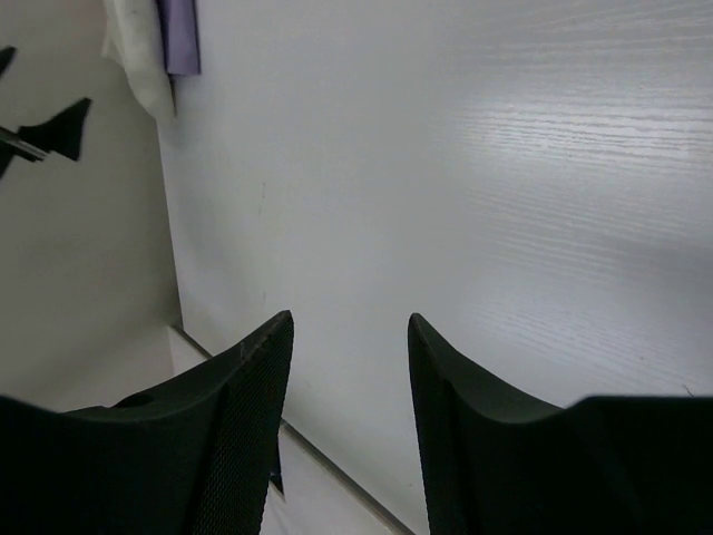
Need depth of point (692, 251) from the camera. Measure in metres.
0.207 meters

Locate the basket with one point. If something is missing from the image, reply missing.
missing

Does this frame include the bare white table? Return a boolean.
True

